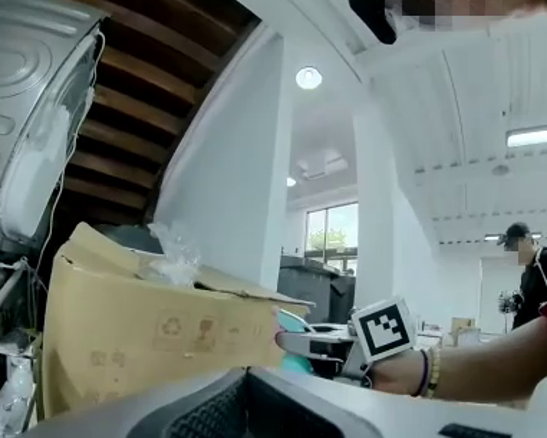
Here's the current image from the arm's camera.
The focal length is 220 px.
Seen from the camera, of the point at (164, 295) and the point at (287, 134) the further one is the point at (287, 134).
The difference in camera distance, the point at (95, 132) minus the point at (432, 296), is -3.53 m.
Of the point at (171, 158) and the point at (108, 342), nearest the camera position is the point at (108, 342).
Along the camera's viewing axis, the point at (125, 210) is 1.89 m out.
